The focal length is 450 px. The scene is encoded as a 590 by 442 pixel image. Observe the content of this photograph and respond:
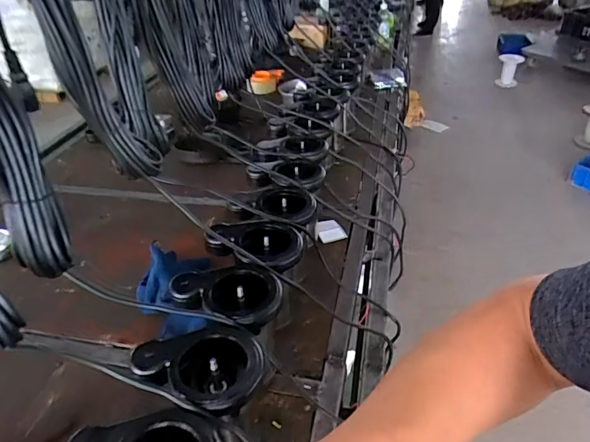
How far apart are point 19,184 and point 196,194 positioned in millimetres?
640

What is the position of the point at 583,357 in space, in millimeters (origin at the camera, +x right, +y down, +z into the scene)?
(201, 96, 314)

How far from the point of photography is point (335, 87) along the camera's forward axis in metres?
1.332

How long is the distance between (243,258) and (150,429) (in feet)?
0.970

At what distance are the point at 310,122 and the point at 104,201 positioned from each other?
0.576m

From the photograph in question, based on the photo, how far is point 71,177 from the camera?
1.402 metres

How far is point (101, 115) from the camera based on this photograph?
0.578m

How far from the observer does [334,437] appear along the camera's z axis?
0.338 meters

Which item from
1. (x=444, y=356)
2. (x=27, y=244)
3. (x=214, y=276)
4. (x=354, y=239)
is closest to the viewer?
(x=444, y=356)

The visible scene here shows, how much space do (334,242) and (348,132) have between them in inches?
18.34

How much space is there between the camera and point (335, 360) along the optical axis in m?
0.772

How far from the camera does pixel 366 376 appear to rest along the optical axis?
74.2cm

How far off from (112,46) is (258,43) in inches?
19.74

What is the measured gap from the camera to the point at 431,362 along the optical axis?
0.359 metres

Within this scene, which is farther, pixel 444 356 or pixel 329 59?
pixel 329 59

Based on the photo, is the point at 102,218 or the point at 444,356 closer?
the point at 444,356

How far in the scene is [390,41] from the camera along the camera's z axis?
214.7 cm

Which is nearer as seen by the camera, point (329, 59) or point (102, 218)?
point (102, 218)

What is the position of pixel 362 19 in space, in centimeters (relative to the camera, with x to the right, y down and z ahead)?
(27.5, -82.0, 187.2)

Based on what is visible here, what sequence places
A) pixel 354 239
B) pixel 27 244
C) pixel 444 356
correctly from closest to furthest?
pixel 444 356, pixel 27 244, pixel 354 239

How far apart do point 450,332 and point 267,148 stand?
720 millimetres

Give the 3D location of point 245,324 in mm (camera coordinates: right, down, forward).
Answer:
(-67, 142, 617)

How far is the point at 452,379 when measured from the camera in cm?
34.8
